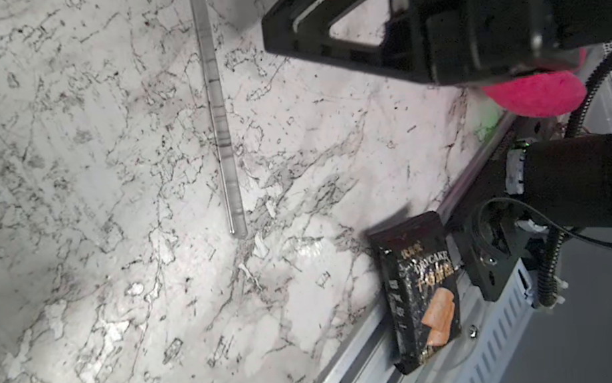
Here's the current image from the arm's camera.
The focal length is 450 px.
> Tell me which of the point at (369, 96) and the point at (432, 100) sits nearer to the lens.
The point at (369, 96)
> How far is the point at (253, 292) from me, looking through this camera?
0.215 m
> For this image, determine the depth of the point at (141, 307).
0.172 m
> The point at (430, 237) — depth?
0.286 m
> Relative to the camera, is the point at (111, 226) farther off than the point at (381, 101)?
Nope
